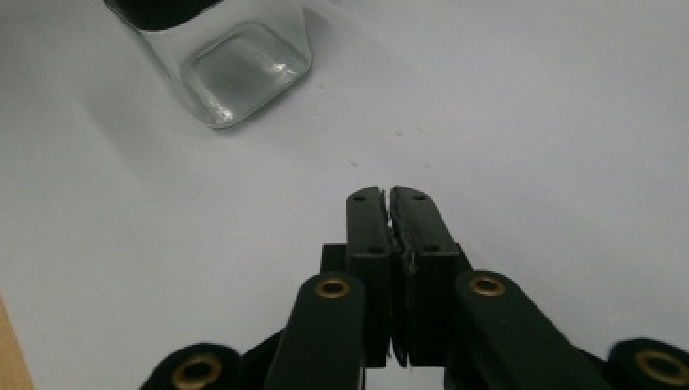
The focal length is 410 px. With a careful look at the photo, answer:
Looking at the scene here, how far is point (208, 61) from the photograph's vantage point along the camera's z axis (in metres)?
0.185

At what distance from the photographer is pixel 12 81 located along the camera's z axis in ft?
0.844

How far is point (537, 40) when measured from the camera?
0.217 metres

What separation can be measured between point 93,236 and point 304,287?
0.167 m

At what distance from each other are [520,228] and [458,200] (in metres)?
0.028

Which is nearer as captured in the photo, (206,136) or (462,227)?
(462,227)

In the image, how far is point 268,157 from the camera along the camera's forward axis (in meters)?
0.203

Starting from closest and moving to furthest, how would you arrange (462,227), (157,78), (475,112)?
(462,227) < (475,112) < (157,78)

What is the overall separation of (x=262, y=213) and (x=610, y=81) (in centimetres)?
18.2

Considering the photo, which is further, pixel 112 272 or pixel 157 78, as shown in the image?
pixel 157 78

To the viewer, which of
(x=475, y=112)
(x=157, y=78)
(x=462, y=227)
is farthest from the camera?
(x=157, y=78)

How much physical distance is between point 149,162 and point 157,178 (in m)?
0.012

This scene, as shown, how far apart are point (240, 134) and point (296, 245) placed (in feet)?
0.234

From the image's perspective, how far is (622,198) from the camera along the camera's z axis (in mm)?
170

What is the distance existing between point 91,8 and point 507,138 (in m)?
0.288

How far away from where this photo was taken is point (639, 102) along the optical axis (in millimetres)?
191

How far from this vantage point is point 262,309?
0.549 ft

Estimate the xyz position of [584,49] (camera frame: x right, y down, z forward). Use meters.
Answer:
(0.126, -0.076, 0.210)

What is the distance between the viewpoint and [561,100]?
19.7 centimetres

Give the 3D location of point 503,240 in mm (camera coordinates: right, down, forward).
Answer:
(66, 19, 168)

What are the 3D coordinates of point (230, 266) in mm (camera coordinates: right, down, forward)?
(-49, 31, 178)

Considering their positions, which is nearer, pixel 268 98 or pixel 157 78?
pixel 268 98

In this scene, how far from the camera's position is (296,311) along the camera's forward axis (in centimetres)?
6.4
